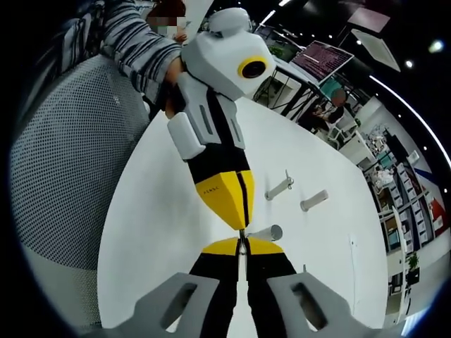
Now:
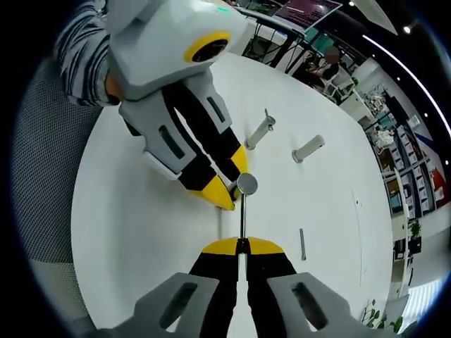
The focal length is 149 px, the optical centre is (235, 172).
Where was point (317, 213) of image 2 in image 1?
[317, 252]
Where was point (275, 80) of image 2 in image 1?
[289, 133]
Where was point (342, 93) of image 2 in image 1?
[345, 135]
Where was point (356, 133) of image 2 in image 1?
[356, 179]
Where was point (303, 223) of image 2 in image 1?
[306, 259]
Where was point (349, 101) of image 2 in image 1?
[352, 143]
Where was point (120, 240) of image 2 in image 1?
[158, 266]
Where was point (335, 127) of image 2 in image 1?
[337, 176]
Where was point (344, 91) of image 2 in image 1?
[347, 133]
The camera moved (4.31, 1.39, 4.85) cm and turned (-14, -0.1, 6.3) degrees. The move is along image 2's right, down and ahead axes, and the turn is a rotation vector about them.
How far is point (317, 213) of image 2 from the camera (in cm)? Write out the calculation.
Same point in image 1: (317, 252)
Lens distortion: too large to triangulate
Estimated depth ≈ 23.1 cm
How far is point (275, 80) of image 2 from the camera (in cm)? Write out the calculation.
Same point in image 1: (289, 133)
Lens distortion: too large to triangulate
Estimated depth ≈ 37.8 cm
